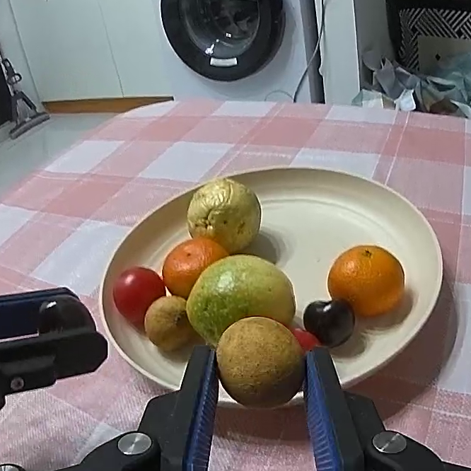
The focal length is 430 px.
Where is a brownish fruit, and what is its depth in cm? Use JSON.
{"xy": [260, 363], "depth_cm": 10.9}
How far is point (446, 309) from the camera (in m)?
0.222
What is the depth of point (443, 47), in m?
1.526
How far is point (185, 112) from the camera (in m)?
0.509
